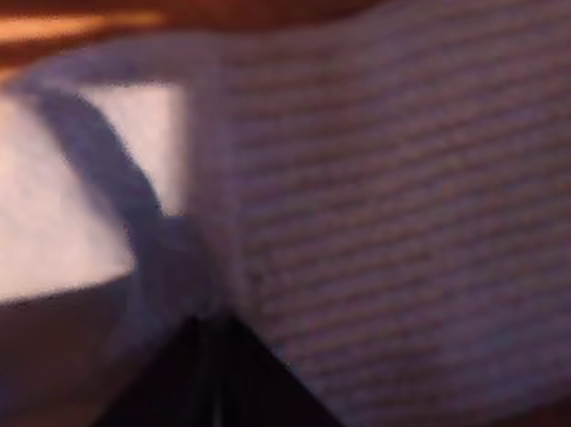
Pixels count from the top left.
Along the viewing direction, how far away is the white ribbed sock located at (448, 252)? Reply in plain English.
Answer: The white ribbed sock located at (448, 252) appears at a camera distance of 0.133 m.
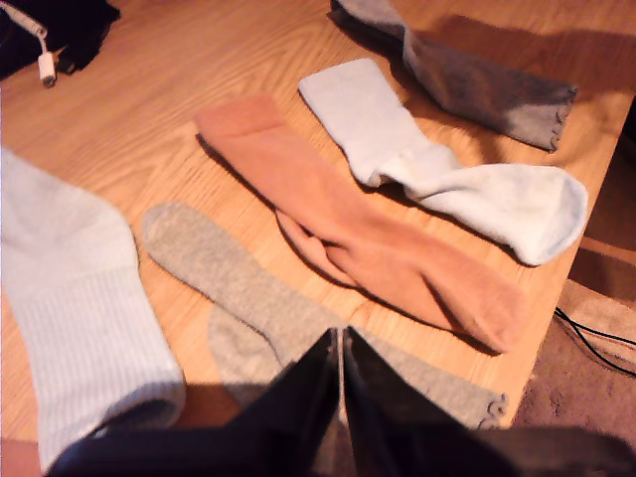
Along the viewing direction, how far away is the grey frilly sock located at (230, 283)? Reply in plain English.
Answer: The grey frilly sock located at (230, 283) appears at a camera distance of 0.265 m.
